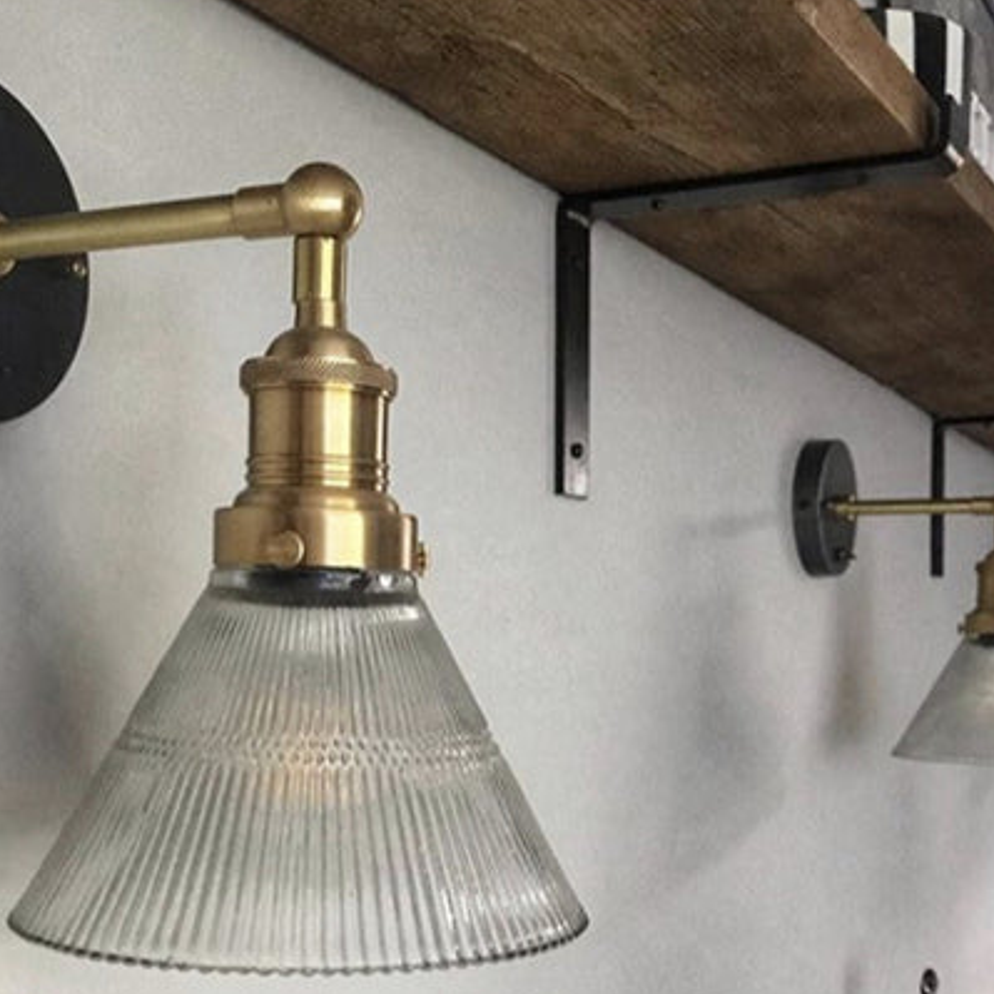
<question>What's the distance to the brass lamp joint seen at column 280, row 387 from the camera position (centimetres)? Roughly is fine. Say it as you would aloud.</question>
<answer>eighty centimetres</answer>
<question>Can you estimate how far the brass lamp joint seen at column 280, row 387 is from the brass wall light seen at column 295, row 606 (centimetres)? Roughly is fine. Say it as you would aloud.</question>
<answer>seven centimetres</answer>
<question>Report the depth value at the brass wall light seen at column 295, row 606. Give it in centimetres. Roughly is fine. Say it as you would aloud.</question>
<answer>eighty-one centimetres</answer>
